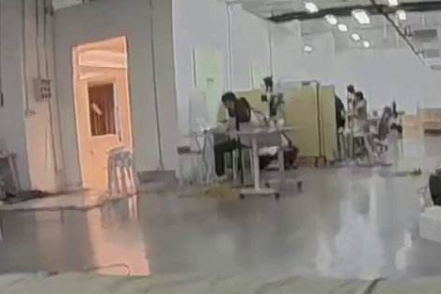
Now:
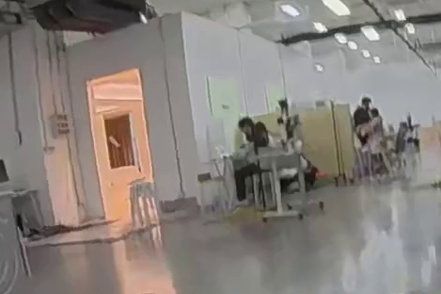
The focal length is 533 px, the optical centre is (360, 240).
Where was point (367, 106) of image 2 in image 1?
[350, 88]
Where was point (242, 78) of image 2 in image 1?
[228, 53]
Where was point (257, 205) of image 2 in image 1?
[234, 181]
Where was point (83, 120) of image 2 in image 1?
[66, 85]
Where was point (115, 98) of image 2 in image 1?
[100, 65]
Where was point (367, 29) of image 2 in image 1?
[358, 12]
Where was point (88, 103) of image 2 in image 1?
[73, 68]
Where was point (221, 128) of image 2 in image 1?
[204, 101]
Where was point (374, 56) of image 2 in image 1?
[364, 39]
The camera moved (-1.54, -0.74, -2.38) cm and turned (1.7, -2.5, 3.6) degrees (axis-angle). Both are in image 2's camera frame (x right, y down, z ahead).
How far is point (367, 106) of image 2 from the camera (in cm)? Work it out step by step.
Same point in image 1: (350, 88)
Lens distortion: small
With the camera's turn undone = (350, 88) rotated by (-1.7, 2.5, -3.6) degrees = (364, 105)
Shift in x = 364 - 367 = -3 px, too small to triangulate
Depth by eye ~ 730.1 cm
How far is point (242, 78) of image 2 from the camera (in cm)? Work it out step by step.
Same point in image 1: (228, 53)
Lens distortion: too large to triangulate
Depth by eye ~ 788.8 cm
